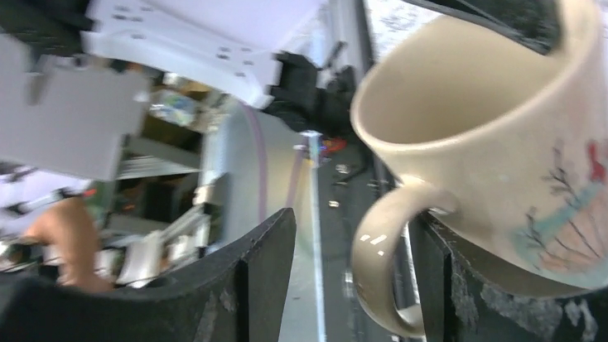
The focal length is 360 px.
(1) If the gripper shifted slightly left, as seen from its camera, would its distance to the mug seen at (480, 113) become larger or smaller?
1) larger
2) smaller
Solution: 1
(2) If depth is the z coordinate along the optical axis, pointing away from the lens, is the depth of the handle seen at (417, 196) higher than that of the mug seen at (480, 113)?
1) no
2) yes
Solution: 1
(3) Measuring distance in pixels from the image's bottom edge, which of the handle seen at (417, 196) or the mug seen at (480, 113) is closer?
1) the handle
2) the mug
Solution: 1
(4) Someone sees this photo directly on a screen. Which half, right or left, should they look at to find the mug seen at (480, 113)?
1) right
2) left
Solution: 1
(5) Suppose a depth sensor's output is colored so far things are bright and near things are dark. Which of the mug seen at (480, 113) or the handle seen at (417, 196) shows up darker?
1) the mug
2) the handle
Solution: 2
